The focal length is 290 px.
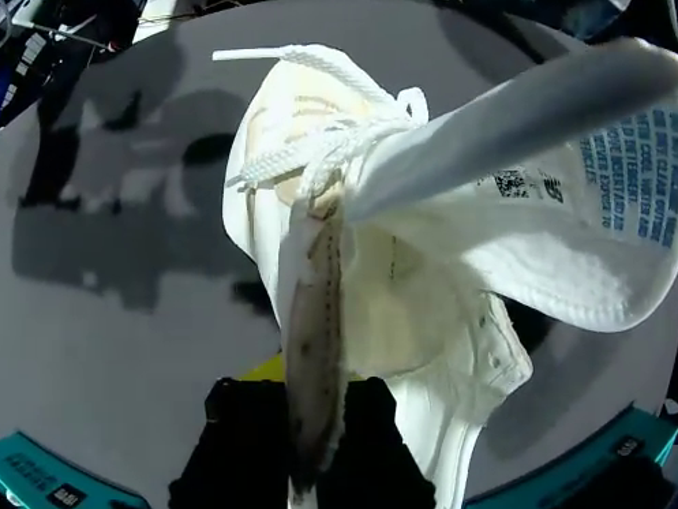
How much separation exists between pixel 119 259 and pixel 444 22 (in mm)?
435

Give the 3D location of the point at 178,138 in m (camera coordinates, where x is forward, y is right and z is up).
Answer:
(0.225, -0.149, 0.109)

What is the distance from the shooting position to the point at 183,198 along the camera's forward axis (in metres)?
0.224

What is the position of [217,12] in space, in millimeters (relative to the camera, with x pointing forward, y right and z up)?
(229, -136, 287)

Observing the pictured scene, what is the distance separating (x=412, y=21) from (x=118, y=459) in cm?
63.0

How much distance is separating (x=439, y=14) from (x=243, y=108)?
0.850 feet

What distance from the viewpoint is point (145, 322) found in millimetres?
219

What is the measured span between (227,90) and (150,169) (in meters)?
0.106

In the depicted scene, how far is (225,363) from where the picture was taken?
221 mm

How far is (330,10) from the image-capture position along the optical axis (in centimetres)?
23.3

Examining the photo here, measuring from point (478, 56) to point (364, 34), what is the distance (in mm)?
129

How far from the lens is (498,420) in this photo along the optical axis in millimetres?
227

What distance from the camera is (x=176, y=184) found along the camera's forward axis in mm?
224

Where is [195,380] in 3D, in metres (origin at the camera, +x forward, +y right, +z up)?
(0.219, -0.126, -0.114)

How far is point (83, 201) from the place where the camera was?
21.9 cm

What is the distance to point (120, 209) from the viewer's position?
22.1cm

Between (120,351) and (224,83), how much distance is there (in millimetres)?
287

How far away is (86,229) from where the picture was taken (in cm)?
21.9
